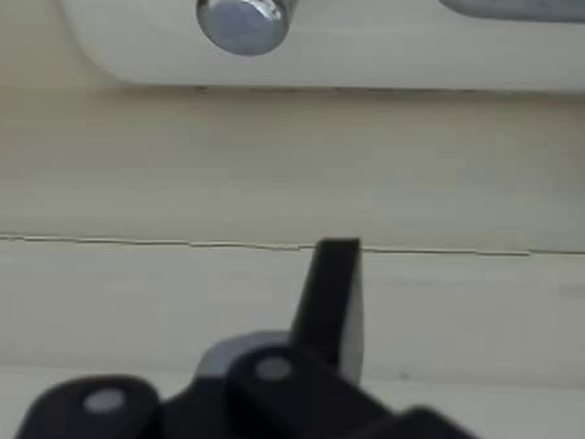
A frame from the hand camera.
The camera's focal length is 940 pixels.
Could you check which is nearer to the camera, the point at column 544, row 388 or the point at column 185, row 268?
=> Comparing how far the point at column 544, row 388 and the point at column 185, row 268 are from the camera, the nearer is the point at column 544, row 388.
Can you tell how far the point at column 557, row 76 is from the camera? Answer in millimeters.
=> The point at column 557, row 76 appears at a camera distance of 470 millimetres.
Estimate, in the real 3D scene, the distance from the point at column 494, row 213 to the point at column 185, row 268. Answer in millimeters.
=> In the real scene, the point at column 494, row 213 and the point at column 185, row 268 are separated by 158 millimetres, point to point.
How far does the point at column 500, row 303 lie from the point of view of this shot? Answer in millimeters.
=> Looking through the camera, the point at column 500, row 303 is about 447 millimetres away.
What is the depth value of the point at column 427, row 103? Answer in millimeters.
=> Along the camera's viewing axis, the point at column 427, row 103 is 502 millimetres out.
Range to the point at column 494, row 213? Answer in millimeters.
=> In camera coordinates, the point at column 494, row 213 has a depth of 468 millimetres.
Please report the distance between the lens and the point at column 176, row 301. Answer in millimeters.
=> The point at column 176, row 301 has a depth from the camera of 480 millimetres.
